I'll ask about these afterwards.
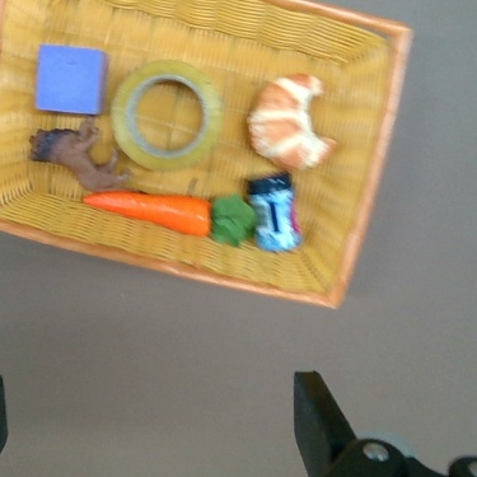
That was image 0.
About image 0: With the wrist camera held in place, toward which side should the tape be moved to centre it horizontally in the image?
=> Right
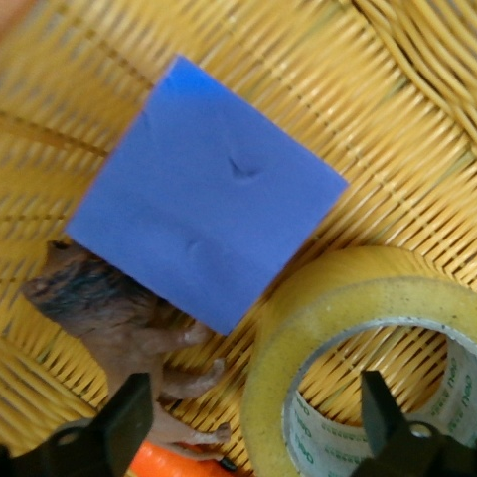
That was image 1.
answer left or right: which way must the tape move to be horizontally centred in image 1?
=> Left
